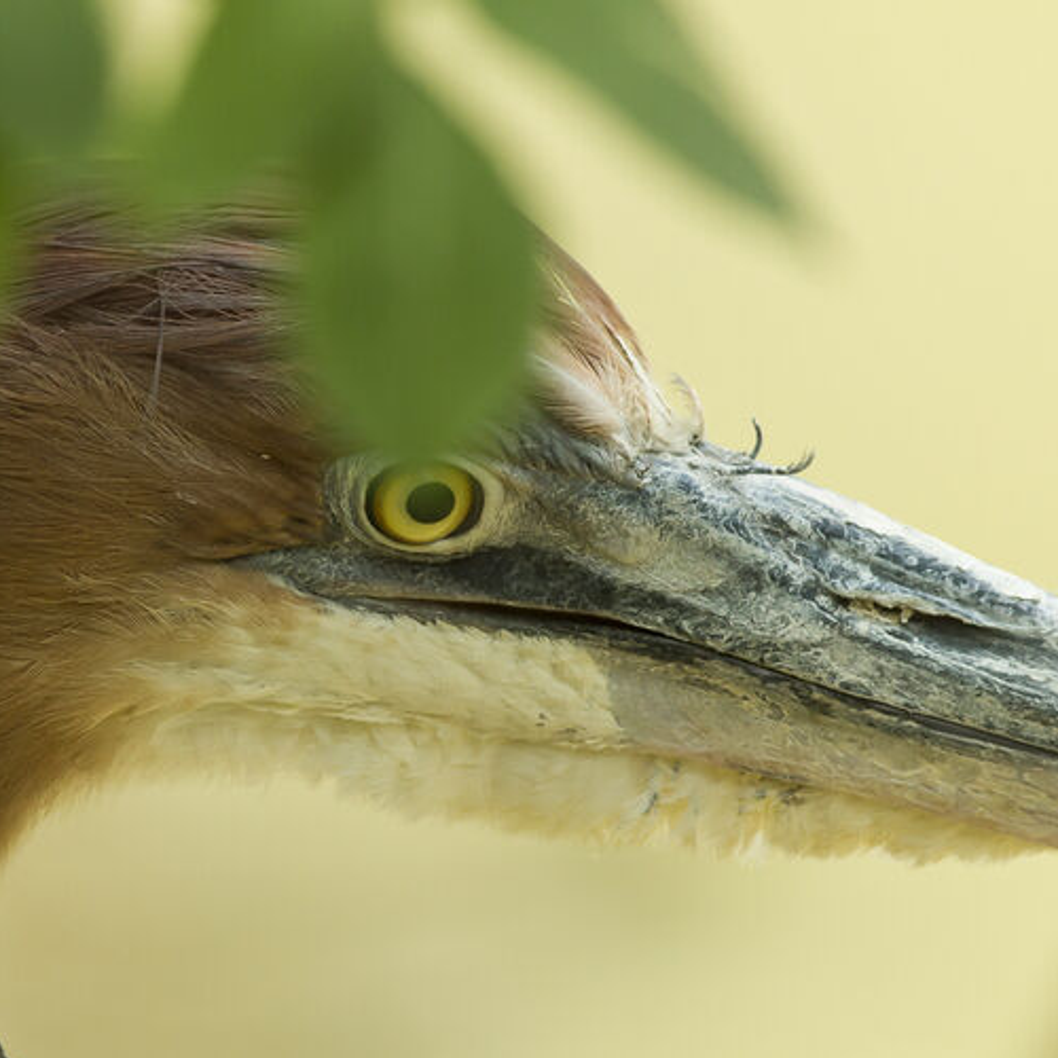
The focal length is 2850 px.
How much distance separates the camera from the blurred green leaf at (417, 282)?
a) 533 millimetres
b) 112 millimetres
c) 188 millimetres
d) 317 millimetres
d) 317 millimetres
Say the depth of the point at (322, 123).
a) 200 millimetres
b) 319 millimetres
b) 319 millimetres
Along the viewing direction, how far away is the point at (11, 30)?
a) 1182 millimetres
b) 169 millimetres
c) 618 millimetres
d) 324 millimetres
d) 324 millimetres
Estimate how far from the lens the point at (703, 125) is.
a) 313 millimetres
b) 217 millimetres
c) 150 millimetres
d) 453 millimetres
a) 313 millimetres
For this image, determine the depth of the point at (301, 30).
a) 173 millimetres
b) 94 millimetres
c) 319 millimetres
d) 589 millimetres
c) 319 millimetres
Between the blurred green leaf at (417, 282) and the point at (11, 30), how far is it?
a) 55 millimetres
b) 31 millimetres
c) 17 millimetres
a) 55 millimetres
